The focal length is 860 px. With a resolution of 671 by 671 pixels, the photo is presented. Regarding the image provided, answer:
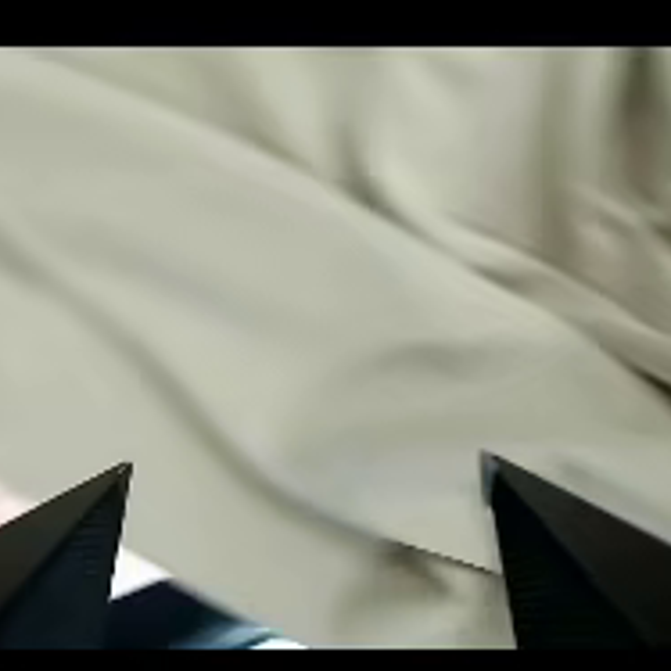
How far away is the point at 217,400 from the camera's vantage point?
42.0cm

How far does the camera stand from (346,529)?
17.72 inches

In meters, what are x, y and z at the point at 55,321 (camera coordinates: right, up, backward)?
(-0.130, 0.007, -0.393)

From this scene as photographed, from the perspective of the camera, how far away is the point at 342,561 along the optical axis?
45.0cm

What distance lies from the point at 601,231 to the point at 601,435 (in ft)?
0.38

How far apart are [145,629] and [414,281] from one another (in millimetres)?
223

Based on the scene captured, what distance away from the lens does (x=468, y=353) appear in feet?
1.51

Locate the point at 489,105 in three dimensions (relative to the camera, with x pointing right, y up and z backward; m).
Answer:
(0.079, 0.118, -0.451)

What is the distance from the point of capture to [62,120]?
38.4 centimetres

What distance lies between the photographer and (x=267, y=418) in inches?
16.88

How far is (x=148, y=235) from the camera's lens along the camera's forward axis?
15.83 inches

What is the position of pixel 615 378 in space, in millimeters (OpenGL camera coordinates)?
(157, -24, -493)

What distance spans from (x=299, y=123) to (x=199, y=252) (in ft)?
0.26

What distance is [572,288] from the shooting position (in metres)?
0.48

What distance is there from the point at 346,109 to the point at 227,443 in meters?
0.17

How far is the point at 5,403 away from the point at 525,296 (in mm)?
272

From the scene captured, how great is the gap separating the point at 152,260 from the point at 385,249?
4.61 inches

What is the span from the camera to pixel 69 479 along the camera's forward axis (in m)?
0.40
